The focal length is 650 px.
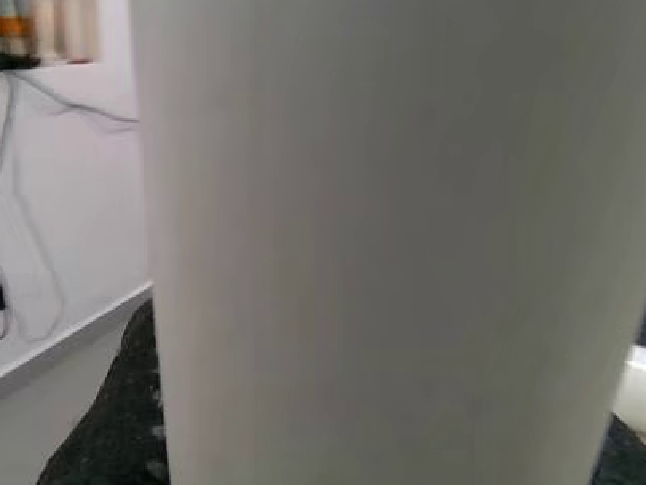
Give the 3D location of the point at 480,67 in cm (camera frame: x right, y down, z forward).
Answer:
(1.1, -1.2, 4.7)

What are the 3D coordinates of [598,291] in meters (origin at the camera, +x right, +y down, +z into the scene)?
(0.023, 0.004, 0.057)

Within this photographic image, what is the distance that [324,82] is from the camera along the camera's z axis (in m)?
0.049

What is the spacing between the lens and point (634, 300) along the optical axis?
60 millimetres

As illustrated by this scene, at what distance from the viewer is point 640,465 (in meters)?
0.075

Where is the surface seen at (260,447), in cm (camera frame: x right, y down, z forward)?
(-0.6, 2.0, 6.1)

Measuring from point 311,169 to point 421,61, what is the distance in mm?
11

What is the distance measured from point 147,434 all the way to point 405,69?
1.73 inches

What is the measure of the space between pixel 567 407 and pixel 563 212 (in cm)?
2.0

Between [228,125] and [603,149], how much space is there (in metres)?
0.029

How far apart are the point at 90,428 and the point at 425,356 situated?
0.037 metres

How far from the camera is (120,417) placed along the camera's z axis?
2.61 inches

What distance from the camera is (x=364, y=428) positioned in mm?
59

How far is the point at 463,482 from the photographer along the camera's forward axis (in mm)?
61

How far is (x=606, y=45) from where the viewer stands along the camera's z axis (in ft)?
0.156

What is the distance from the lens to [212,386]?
2.40 inches

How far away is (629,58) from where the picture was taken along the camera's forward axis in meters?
0.048
